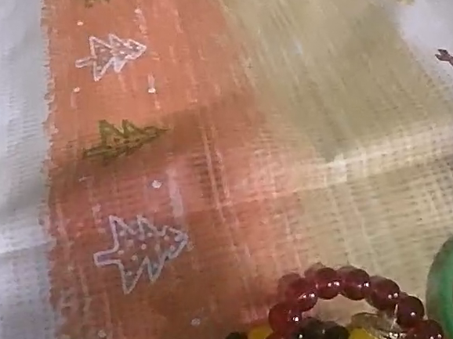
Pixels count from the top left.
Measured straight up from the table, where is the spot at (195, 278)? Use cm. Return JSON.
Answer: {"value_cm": 0.0}
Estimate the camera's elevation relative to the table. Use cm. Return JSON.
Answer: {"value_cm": 18.9}
